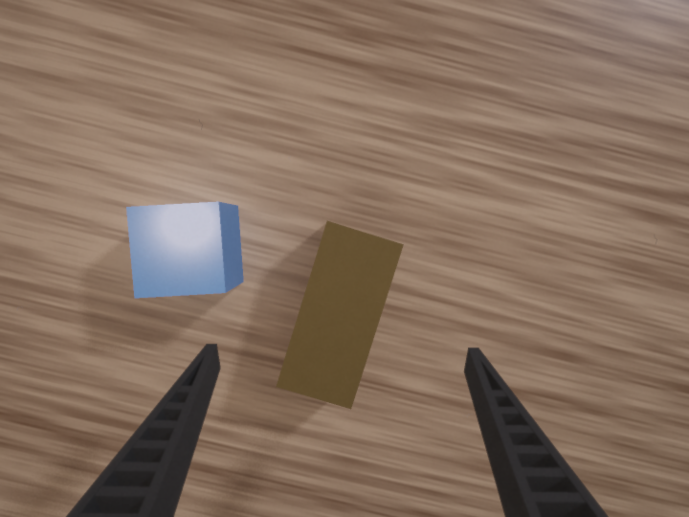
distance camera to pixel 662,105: 19 cm
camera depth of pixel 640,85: 19 cm
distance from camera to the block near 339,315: 17 cm
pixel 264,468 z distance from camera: 20 cm
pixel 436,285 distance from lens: 20 cm
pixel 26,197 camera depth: 19 cm
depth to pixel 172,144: 19 cm
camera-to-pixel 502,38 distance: 19 cm
